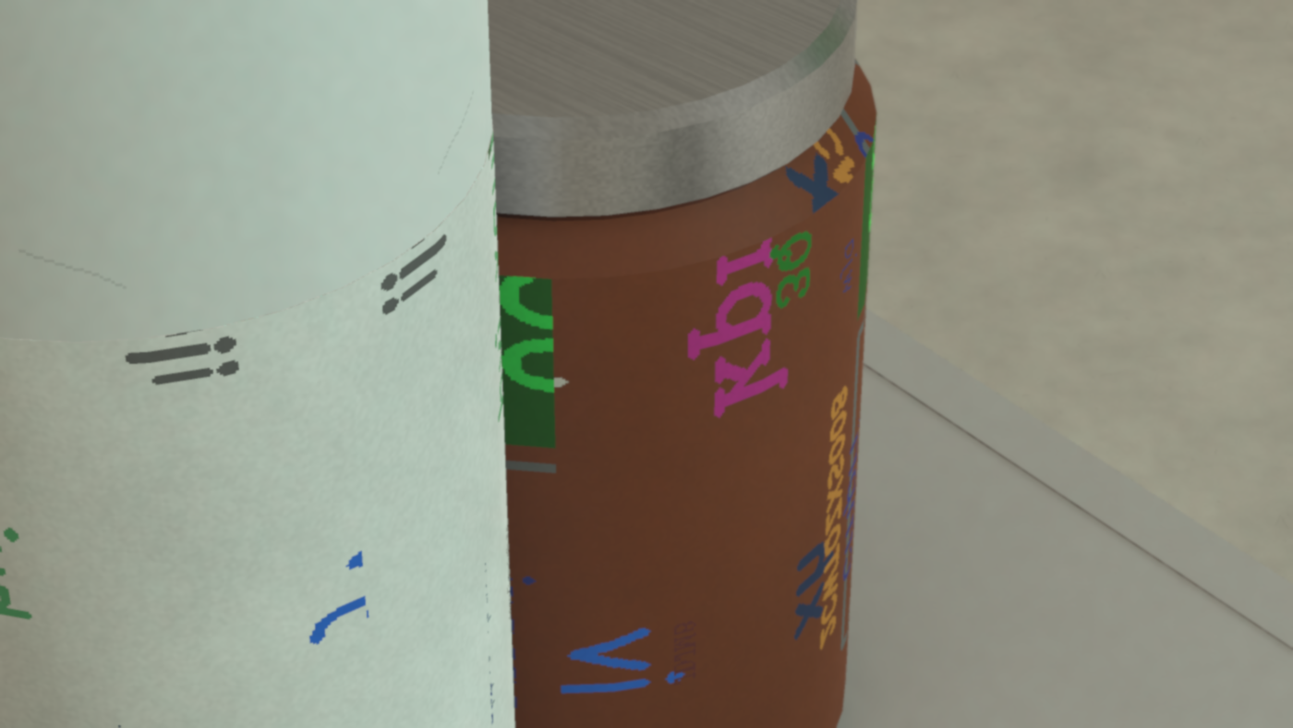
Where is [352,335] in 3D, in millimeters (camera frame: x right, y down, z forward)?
(-29, -3, 286)

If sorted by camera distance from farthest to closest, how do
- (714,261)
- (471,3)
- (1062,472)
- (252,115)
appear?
1. (1062,472)
2. (714,261)
3. (471,3)
4. (252,115)

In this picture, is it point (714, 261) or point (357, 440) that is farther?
point (714, 261)

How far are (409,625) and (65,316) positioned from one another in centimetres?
5.9

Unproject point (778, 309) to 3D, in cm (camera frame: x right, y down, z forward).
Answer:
(1.7, -0.7, 37.2)

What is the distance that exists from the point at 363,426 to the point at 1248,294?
4.372ft

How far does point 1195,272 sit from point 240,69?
1374 millimetres

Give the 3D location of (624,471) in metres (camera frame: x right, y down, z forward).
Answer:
(-0.003, 0.014, 0.375)

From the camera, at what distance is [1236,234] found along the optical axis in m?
1.624

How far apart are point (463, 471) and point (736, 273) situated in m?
0.064

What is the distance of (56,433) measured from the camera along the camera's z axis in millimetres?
281

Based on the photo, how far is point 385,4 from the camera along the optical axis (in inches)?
10.61

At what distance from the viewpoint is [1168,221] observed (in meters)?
1.634

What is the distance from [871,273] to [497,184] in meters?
1.248

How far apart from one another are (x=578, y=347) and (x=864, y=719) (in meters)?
0.113

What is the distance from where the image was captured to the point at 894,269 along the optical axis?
1.595 metres

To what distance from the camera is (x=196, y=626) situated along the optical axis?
0.297 metres

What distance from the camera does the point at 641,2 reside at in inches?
14.63

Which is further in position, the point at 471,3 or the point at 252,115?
the point at 471,3

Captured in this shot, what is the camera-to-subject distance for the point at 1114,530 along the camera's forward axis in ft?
1.598

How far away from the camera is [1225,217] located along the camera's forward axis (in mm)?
1638

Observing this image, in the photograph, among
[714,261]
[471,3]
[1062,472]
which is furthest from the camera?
[1062,472]
